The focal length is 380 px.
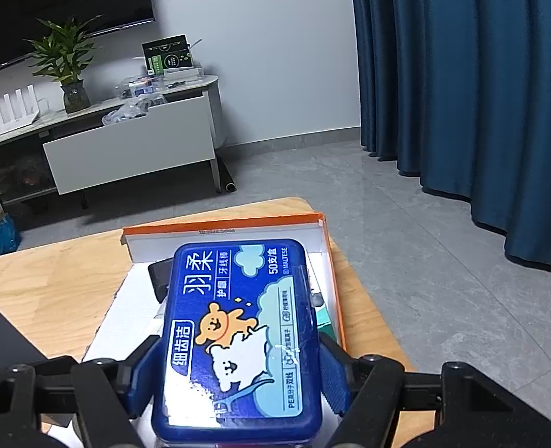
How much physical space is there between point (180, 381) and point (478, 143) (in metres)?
1.250

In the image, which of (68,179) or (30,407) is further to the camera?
(68,179)

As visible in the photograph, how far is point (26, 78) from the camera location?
138.3 centimetres

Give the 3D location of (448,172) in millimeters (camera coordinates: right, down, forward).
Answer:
(629, -192, 1297)

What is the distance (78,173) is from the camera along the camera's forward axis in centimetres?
123.6

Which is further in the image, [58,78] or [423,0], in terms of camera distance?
[58,78]

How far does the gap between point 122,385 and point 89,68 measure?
1765mm

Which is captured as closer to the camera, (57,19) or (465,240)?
(465,240)

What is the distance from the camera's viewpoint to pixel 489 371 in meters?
0.681

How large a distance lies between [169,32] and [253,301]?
5.521 ft

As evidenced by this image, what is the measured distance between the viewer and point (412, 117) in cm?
141.2

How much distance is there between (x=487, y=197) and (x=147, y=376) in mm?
1229

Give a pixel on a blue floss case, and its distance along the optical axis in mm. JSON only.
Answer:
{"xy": [241, 338], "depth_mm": 125}

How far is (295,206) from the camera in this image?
535 mm

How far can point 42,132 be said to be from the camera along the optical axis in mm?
1245

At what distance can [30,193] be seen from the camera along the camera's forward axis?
1.328 meters

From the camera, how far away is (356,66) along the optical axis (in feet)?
5.719

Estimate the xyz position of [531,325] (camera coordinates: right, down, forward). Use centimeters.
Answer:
(62.9, 22.8, 76.3)
